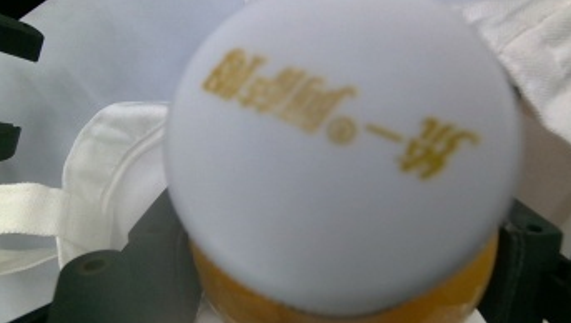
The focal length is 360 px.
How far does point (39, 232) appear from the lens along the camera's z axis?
14.4 centimetres

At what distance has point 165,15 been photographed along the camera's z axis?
0.999ft

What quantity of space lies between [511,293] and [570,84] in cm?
6.8

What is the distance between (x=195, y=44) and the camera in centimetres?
28.7

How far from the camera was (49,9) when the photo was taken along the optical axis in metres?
0.336

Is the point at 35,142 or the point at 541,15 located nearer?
the point at 541,15

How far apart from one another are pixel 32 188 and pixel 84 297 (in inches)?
4.54

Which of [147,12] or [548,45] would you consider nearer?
[548,45]

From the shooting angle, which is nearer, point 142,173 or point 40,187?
point 40,187

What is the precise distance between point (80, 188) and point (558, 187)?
215 mm

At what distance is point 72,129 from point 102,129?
0.117 meters

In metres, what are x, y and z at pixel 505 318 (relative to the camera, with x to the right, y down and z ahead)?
(0.048, 0.034, 0.077)

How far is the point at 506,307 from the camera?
7.6cm

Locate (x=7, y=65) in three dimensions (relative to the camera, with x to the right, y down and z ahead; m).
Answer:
(-0.245, -0.084, 0.322)

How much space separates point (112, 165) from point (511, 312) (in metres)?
0.188

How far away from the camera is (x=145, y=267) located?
0.076m

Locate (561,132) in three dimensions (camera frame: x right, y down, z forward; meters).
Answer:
(0.075, -0.008, 0.097)

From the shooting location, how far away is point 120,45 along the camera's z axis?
303mm

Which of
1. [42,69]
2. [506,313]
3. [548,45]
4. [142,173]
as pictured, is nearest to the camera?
[506,313]

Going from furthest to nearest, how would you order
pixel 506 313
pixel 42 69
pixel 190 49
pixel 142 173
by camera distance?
pixel 42 69, pixel 190 49, pixel 142 173, pixel 506 313

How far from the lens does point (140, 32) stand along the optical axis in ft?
0.997

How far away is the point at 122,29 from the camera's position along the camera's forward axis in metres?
0.309

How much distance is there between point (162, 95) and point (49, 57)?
0.407ft
